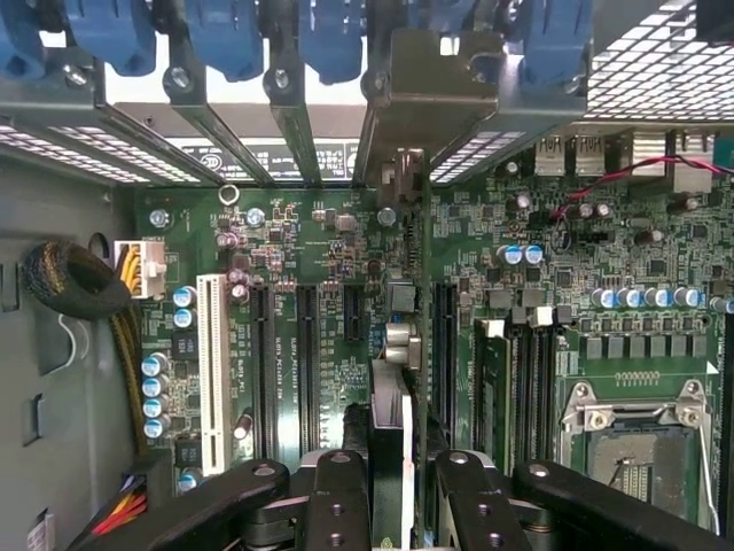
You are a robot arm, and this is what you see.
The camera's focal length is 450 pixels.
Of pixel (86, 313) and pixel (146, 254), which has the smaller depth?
pixel (86, 313)

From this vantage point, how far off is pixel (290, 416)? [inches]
8.0

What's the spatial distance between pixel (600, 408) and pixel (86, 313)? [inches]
8.5

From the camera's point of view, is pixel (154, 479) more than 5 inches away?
yes

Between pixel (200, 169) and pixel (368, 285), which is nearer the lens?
pixel (200, 169)

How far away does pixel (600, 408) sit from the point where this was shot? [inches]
8.3

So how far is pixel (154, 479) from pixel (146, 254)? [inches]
3.7

